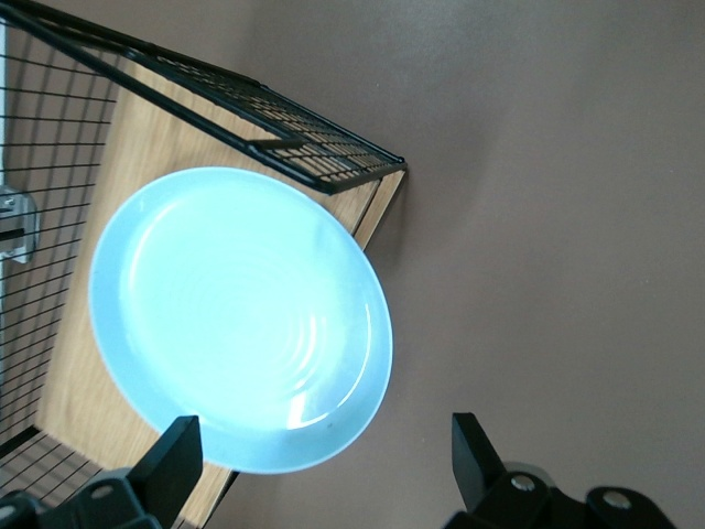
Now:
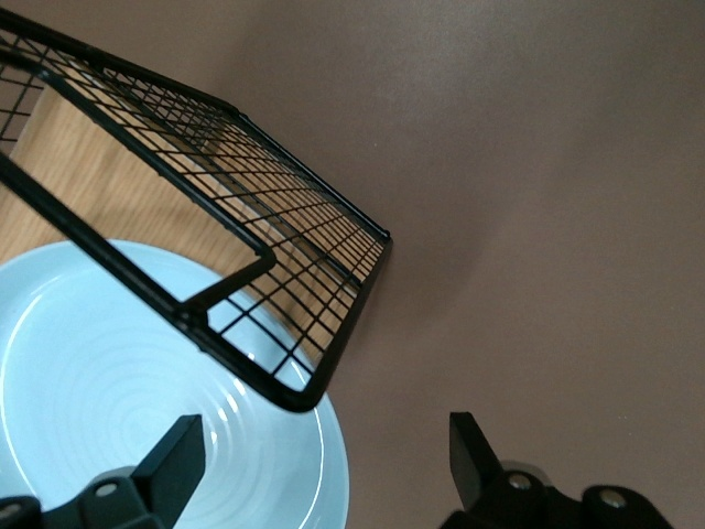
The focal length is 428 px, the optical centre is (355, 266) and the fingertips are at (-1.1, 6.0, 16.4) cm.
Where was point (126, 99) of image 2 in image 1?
[178, 72]
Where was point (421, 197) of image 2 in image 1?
[424, 122]
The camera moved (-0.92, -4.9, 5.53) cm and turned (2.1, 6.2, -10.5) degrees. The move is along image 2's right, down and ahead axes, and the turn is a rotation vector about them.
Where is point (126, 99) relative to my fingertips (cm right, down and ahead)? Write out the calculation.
In image 1: (178, 72)
Lens distortion: small
With the camera's turn undone = (178, 72) rotated by (-2.1, -6.2, 10.5) degrees = (164, 48)
Parallax in y = 48 - 99 = -51 px
Pixels from centre = 48 - 266 = -218 px
Depth = (focal length * move down - pixels from centre * move ahead) / parallax = (428 * (-4.9) - (-218) * 5.53) / (-51) = (-2097.2 - (-1205.54)) / (-51) = -891.66 / (-51) = 17.5 cm
Right of the camera: about -9.5 cm
Down from the camera: about -6.9 cm
From the fingertips = (right, down, depth) - fingertips = (-9.5, -6.9, 17.5) - (-1.1, 6.0, 16.4) = (-8.4, -12.9, 1.1) cm
Would the fingertips close on that exact spot? no
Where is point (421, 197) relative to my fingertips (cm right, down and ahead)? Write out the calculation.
In image 1: (424, 122)
Lens distortion: small
With the camera's turn undone = (424, 122) rotated by (-2.1, -6.2, 10.5) degrees = (400, 151)
Parallax in y = 151 - 197 = -46 px
Pixels from centre = 151 - 266 = -115 px
Depth = (focal length * move down - pixels from centre * move ahead) / parallax = (428 * (-4.9) - (-115) * 5.53) / (-46) = (-2097.2 - (-635.95)) / (-46) = -1461.25 / (-46) = 31.8 cm
Right of the camera = (x - centre x) * depth / focal length = (421 - 355) * 31.8 / 428 = 4.9 cm
Down from the camera = (y - centre y) * depth / focal length = (197 - 266) * 31.8 / 428 = -5.1 cm
From the fingertips = (right, down, depth) - fingertips = (4.9, -5.1, 31.8) - (-1.1, 6.0, 16.4) = (6.0, -11.1, 15.4) cm
Would the fingertips close on that exact spot? no
